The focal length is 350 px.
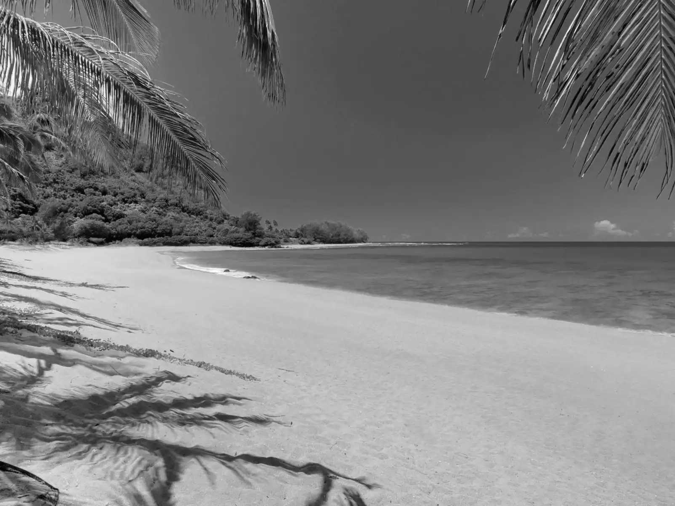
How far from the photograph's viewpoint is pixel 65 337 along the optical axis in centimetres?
522

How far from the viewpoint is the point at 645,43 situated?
1.13 metres

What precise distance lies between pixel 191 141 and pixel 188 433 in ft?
10.1

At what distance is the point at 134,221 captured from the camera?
2486 inches

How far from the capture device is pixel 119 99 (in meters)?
4.10

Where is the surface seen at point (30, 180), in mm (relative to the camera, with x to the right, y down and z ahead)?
(-11917, -2826, 14186)

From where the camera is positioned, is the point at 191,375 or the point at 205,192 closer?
the point at 205,192

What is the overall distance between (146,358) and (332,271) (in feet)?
81.7

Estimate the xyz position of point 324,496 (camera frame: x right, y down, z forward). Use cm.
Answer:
(-10, 197, 283)

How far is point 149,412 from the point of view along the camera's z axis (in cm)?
371

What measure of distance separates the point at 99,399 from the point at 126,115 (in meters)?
3.11

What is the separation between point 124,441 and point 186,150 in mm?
2954

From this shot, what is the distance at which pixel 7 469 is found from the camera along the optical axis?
81.4 inches

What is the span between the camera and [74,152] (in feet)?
19.5

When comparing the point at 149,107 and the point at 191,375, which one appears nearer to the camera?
the point at 149,107

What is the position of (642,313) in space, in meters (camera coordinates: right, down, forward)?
(11.91, 2.37, 13.23)

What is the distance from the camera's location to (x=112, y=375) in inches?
176

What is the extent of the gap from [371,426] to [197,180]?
3.60 metres

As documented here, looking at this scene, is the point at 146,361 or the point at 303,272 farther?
the point at 303,272

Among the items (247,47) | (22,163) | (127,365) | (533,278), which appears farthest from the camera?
(533,278)

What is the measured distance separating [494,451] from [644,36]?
413 cm

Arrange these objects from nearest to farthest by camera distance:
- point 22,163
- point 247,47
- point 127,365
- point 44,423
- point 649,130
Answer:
point 649,130 < point 44,423 < point 247,47 < point 127,365 < point 22,163

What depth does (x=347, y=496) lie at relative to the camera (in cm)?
290
